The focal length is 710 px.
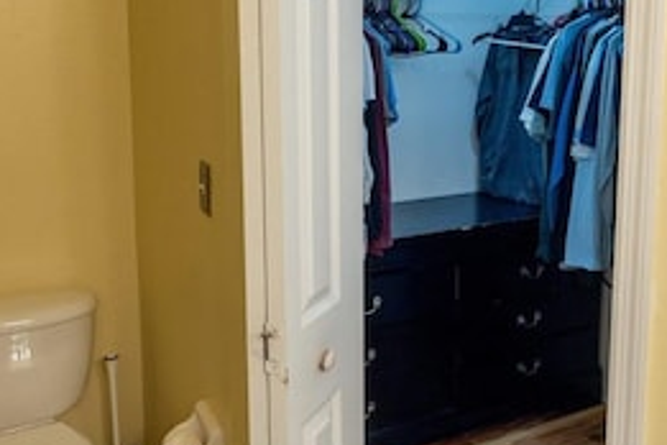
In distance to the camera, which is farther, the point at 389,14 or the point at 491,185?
the point at 491,185

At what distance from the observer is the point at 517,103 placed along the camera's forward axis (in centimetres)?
272

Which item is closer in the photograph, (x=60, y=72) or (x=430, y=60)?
(x=60, y=72)

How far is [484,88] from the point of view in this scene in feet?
9.17

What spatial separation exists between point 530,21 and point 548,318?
115cm

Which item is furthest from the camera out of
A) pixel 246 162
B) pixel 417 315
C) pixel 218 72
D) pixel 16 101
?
pixel 417 315

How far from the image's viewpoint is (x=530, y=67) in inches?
105

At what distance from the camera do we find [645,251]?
1.04 meters

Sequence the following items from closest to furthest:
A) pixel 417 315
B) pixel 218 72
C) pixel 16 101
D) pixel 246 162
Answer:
1. pixel 246 162
2. pixel 218 72
3. pixel 16 101
4. pixel 417 315

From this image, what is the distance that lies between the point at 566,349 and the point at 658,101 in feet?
6.43

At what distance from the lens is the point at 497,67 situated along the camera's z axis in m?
2.74

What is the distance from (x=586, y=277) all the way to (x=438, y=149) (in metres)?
0.76

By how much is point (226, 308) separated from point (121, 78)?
1.00 meters

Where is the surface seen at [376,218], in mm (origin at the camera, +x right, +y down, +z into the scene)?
(136, -23, 2148)

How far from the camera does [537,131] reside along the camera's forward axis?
7.65ft

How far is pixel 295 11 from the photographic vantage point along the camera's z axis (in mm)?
1045

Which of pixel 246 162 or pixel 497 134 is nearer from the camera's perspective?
pixel 246 162

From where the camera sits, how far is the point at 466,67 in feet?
9.22

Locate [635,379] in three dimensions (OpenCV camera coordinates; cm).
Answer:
(46, 23, 110)

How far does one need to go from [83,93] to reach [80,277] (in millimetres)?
577

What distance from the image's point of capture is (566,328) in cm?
275

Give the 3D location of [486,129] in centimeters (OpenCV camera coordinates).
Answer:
(63, -39, 283)

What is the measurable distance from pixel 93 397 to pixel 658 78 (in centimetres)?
203
